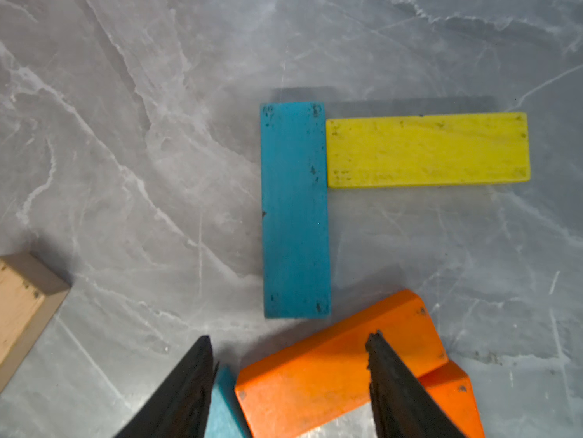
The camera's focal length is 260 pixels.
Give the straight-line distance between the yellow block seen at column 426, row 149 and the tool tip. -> 9.6 centimeters
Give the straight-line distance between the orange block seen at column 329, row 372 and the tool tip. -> 3.3 centimeters
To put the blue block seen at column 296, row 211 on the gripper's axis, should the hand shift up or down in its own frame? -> up
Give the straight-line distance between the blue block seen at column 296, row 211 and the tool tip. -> 5.2 centimeters
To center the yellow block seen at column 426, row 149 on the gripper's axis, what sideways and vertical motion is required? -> 5.9 centimeters to the right / 5.5 centimeters up
